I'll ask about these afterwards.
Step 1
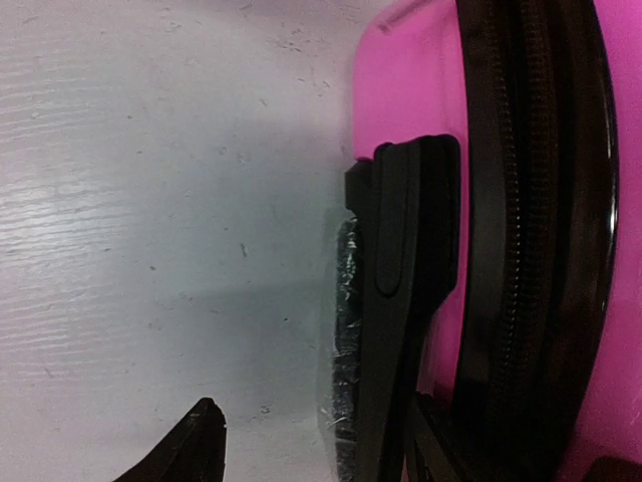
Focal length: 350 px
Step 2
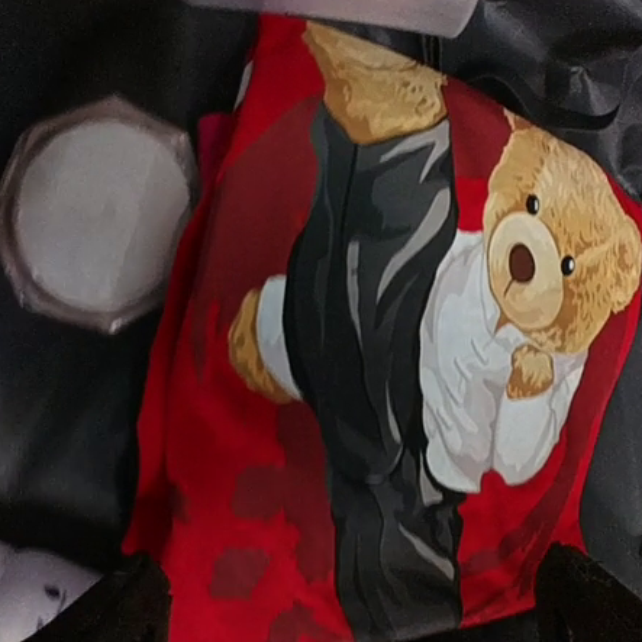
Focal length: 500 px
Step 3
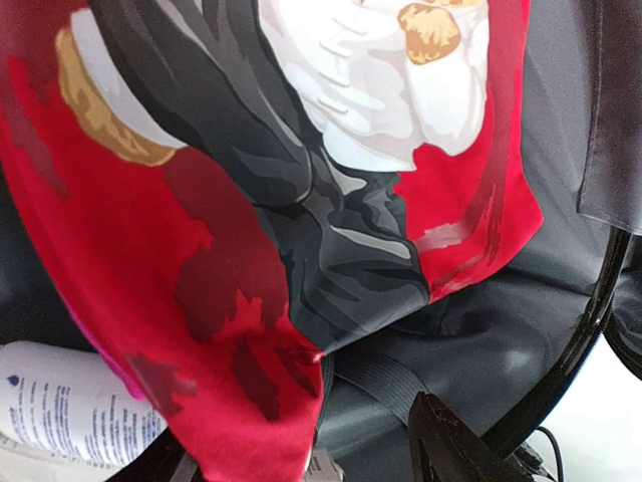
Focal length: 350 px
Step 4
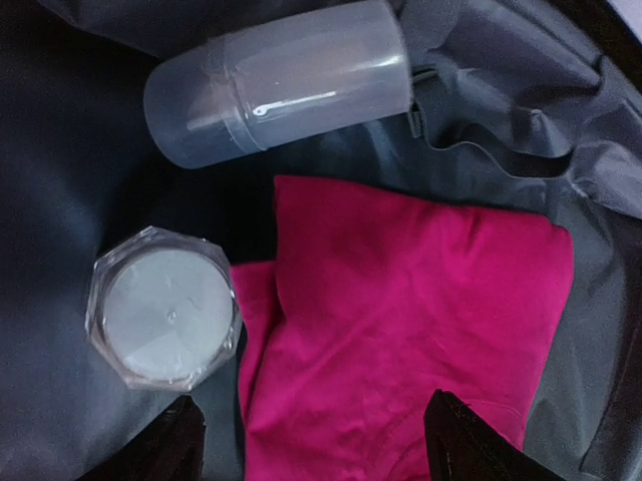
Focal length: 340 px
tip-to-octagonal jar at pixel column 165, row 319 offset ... 5.9 cm to the left; 0.5 cm up; 3.7 cm forward
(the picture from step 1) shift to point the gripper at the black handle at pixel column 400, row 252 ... 2.4 cm to the right; 4.2 cm up
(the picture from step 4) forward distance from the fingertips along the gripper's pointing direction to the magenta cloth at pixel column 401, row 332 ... 6.7 cm
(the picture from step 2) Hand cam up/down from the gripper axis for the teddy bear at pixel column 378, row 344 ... Up
